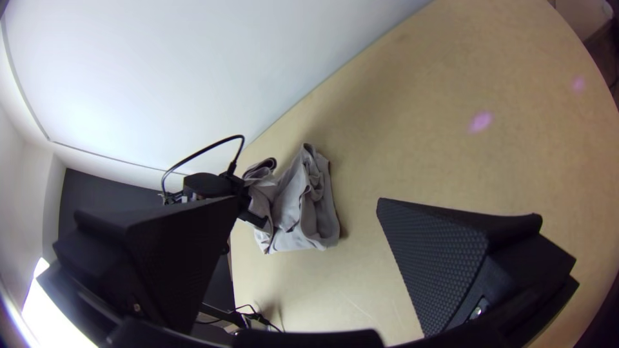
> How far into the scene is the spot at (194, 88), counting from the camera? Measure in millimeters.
572 mm.
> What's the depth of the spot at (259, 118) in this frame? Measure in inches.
29.6 in.
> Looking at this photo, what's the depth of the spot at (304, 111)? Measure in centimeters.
61.0 cm.
